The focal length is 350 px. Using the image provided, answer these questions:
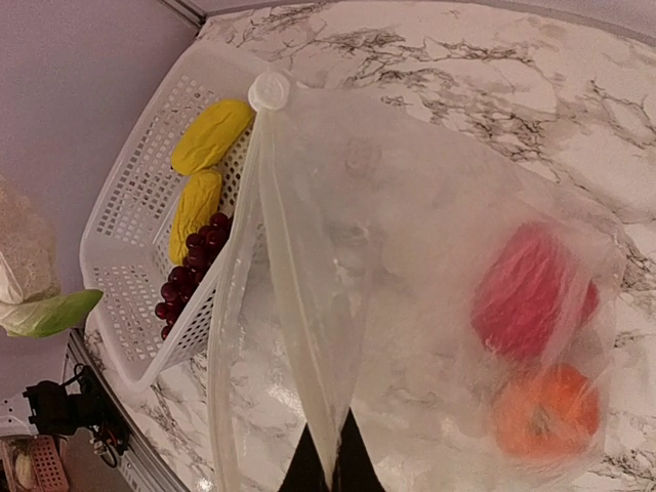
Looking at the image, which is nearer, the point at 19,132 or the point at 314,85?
the point at 314,85

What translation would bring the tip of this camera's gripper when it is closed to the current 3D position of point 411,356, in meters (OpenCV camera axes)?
(0.080, 0.048, 0.201)

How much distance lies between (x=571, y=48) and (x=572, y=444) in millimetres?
362

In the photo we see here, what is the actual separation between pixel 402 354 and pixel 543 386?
13.0cm

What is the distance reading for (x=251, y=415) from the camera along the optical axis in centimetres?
35.8

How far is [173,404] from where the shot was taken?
0.428 metres

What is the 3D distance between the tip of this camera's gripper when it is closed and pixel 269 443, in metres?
0.302

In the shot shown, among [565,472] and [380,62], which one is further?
[380,62]

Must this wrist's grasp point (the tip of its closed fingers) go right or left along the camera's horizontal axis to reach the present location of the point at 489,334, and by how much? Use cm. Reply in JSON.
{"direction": "right", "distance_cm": 14.3}

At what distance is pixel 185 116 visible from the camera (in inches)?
16.49

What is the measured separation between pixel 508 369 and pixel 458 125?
0.221 meters

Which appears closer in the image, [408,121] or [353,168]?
[408,121]

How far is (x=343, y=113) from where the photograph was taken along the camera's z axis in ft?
1.184

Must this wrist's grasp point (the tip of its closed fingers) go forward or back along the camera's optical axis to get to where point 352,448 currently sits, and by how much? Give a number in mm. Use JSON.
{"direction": "back", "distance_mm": 22}

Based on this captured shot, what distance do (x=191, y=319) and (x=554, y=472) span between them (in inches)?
13.77

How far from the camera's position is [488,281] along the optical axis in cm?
28.0

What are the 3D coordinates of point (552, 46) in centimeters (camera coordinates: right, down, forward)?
(22.9, -19.2, 25.6)

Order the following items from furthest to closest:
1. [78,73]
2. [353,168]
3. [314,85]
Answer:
[78,73] → [314,85] → [353,168]

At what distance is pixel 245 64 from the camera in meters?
0.303

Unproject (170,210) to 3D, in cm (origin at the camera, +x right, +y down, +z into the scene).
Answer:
(-21.7, -4.8, 48.4)

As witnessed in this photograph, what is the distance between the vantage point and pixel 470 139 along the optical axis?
0.952 feet

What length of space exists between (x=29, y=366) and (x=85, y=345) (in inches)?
7.50

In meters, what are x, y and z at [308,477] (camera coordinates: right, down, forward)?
(-0.002, 0.049, 0.063)

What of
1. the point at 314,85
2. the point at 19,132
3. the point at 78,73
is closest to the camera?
the point at 314,85

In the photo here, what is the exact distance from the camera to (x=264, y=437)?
1.129 ft

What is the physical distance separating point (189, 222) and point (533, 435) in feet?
1.376

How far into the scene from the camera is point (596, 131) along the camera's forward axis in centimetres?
23.0
